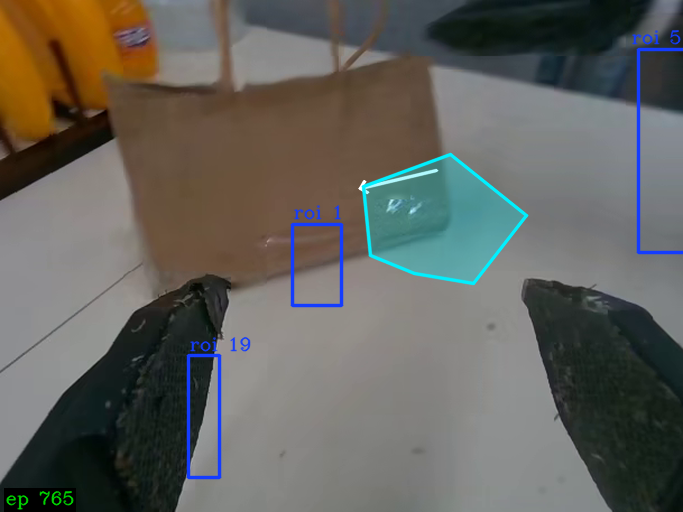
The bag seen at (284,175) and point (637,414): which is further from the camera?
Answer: the bag seen at (284,175)
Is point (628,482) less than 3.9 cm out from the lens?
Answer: no
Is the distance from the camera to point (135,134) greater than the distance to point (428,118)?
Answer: no
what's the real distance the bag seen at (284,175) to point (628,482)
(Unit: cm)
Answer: 24.7 cm
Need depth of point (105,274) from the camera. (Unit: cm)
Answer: 29.8 cm
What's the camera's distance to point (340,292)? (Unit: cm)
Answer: 28.5 cm
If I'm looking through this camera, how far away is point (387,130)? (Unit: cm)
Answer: 30.1 cm
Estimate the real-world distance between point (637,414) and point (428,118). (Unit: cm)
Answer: 27.1 cm
